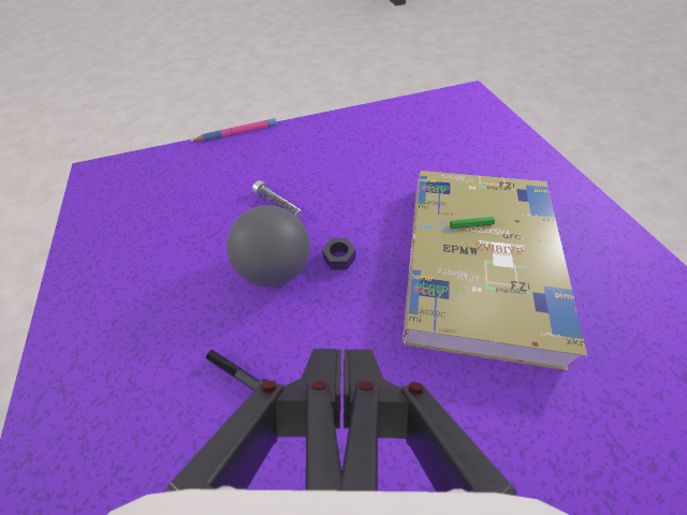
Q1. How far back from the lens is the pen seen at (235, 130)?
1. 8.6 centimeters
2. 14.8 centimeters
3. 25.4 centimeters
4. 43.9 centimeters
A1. 4. 43.9 centimeters

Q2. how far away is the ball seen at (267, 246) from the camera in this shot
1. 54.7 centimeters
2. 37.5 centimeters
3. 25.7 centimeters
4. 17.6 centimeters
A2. 3. 25.7 centimeters

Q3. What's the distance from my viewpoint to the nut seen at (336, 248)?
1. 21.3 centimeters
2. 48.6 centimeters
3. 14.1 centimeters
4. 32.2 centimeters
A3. 4. 32.2 centimeters

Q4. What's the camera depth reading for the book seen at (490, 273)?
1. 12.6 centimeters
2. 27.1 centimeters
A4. 2. 27.1 centimeters

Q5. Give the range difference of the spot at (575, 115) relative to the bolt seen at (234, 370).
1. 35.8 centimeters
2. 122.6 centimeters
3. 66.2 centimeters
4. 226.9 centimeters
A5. 2. 122.6 centimeters

